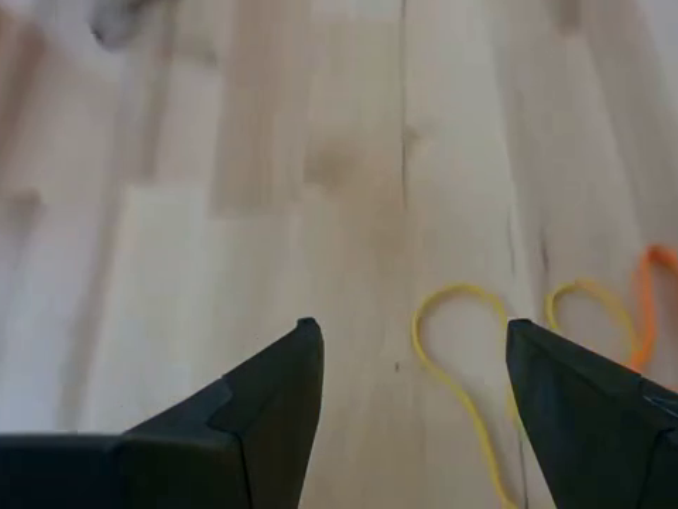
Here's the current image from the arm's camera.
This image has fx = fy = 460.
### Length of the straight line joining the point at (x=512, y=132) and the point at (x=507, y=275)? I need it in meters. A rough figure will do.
approximately 0.07 m

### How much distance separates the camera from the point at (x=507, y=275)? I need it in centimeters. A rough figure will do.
approximately 17 cm

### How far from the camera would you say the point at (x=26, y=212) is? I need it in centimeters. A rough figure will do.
approximately 23 cm

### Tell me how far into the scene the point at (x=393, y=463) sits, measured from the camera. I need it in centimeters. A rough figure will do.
approximately 16 cm

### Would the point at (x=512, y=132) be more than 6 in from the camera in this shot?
yes

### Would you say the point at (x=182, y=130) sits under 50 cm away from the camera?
yes

